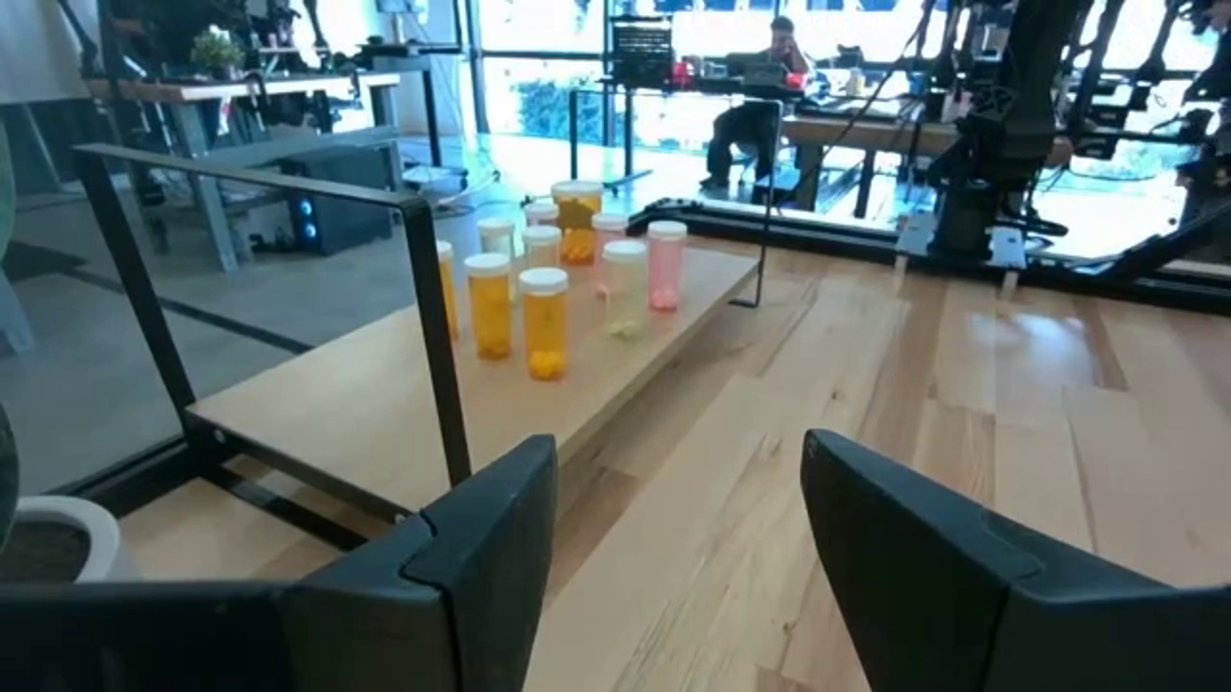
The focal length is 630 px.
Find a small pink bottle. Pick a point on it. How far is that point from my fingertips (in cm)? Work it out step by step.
Where the fingertips would meet: pixel (678, 461), depth: about 11.0 cm
Small pink bottle: pixel (668, 231), depth: about 44.7 cm
Ahead = object depth - fingertip depth = 44.7 - 11.0 = 33.7 cm
Right of the fingertips: about 2.4 cm
Down from the fingertips: about -10.5 cm
Distance = sqrt(ahead^2 + right^2 + down^2) = sqrt(33.7^2 + 2.4^2 + (-10.5)^2) = 35.4 cm
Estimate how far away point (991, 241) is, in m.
0.669
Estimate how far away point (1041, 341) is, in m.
0.519
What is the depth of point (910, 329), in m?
0.542
